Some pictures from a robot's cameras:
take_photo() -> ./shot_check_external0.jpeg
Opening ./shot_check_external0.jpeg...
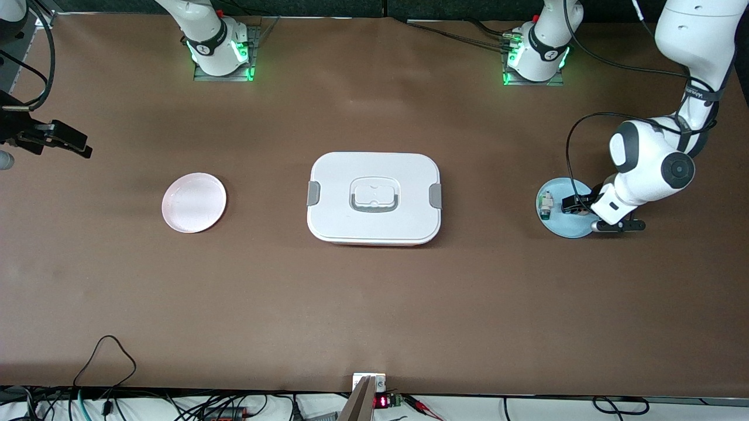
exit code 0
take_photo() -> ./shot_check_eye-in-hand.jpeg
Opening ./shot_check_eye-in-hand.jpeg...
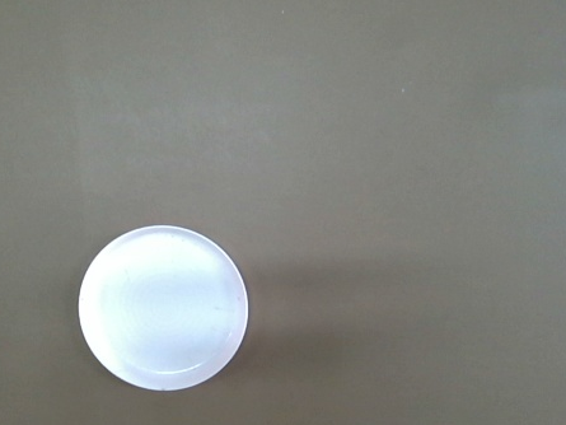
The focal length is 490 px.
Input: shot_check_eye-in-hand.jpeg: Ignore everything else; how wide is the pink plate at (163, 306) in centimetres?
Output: 18.7cm
